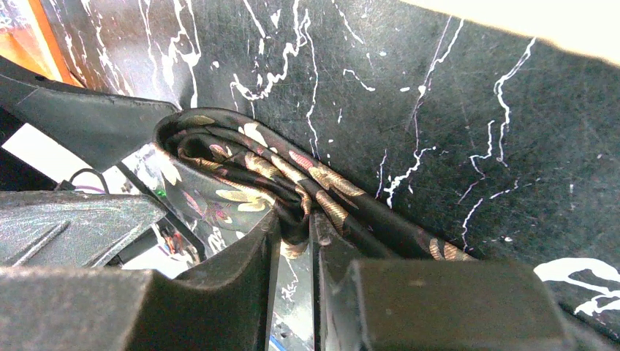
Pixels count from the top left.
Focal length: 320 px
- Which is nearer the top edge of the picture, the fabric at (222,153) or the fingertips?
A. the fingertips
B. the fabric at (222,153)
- B
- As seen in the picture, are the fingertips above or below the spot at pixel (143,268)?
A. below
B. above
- B
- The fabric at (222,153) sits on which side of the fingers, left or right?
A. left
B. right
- A
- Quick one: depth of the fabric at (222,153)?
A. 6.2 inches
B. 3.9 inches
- A
